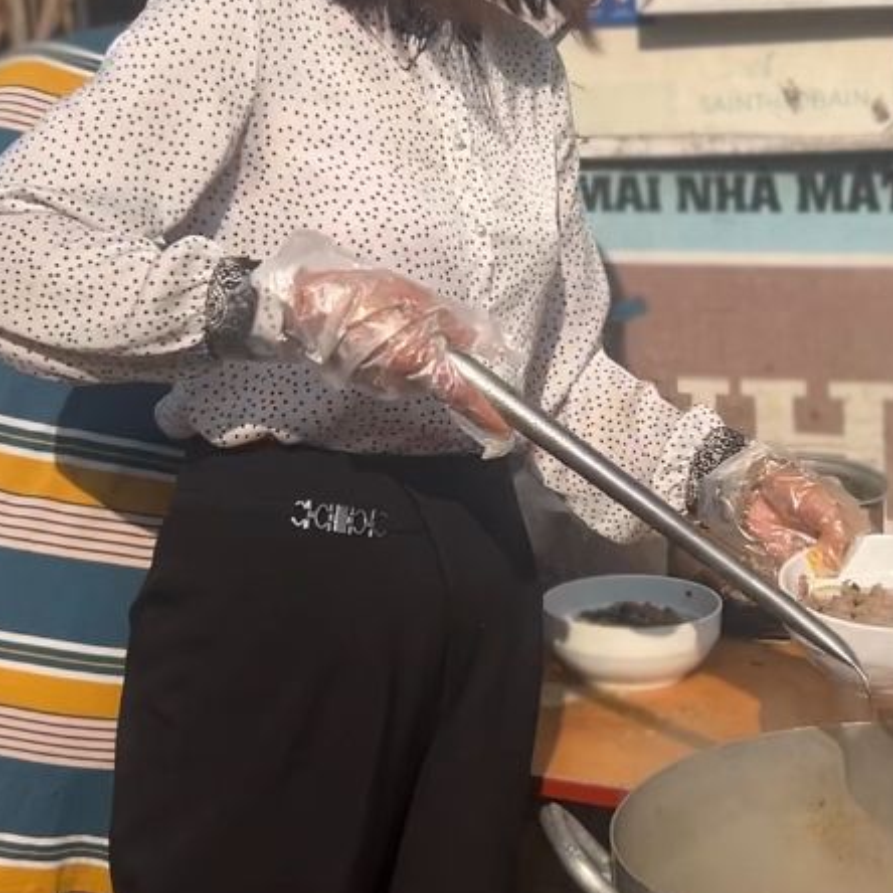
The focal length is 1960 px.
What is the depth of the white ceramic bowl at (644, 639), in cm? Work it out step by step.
Endpoints: (545, 632), (721, 632)
Real span ≈ 23.9 cm
Span in the image = 721 - 545 = 176 px
Depth = focal length * real span / span in the image = 1960 * 23.9 / 176 = 266.2 cm
